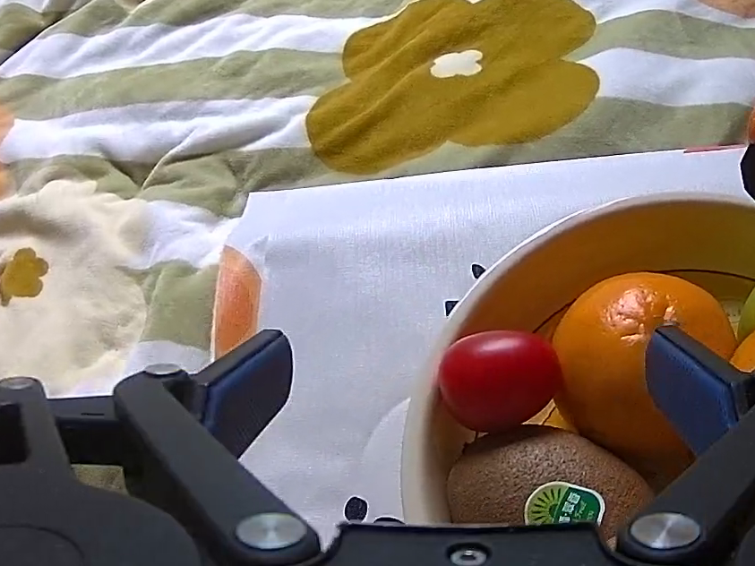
What horizontal direction, left or right, takes the white bowl at (x=574, y=226) to the fruit-print cloth at (x=346, y=266) in this picture? -> left
Which way must the kiwi move to reach the fruit-print cloth at (x=346, y=266), left or right? -> left
Someone wants to drag the fruit-print cloth at (x=346, y=266) to the small red tomato at (x=500, y=378). Do they drag it right or left in the picture? -> right
Assuming the white bowl at (x=574, y=226) stays put, should the kiwi be carried down or up in the picture to reach it? -> up
